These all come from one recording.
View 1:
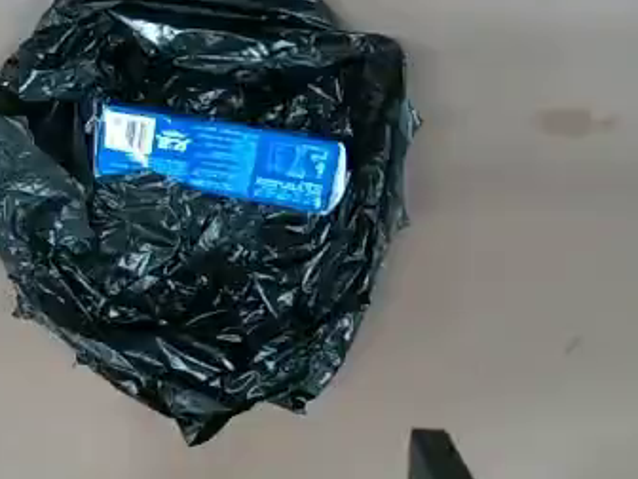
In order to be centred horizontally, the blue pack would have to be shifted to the right.
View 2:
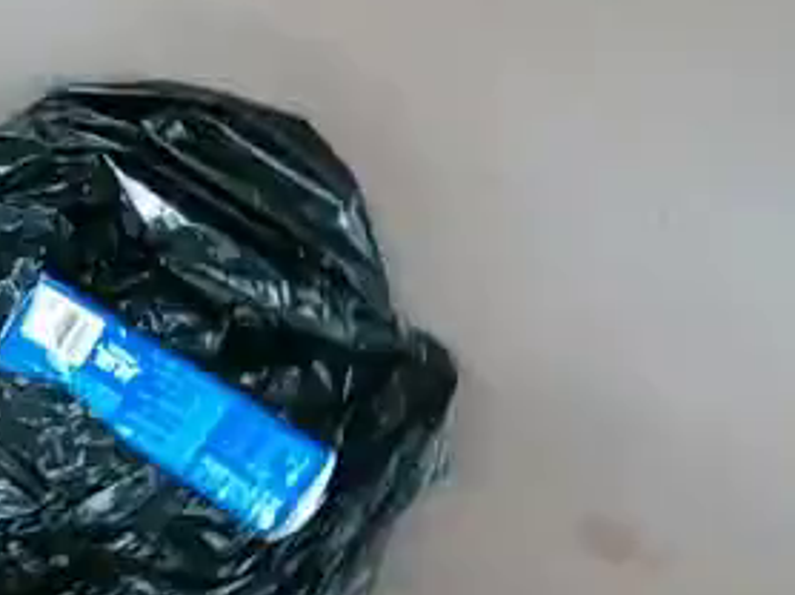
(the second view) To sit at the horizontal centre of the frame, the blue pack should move right.
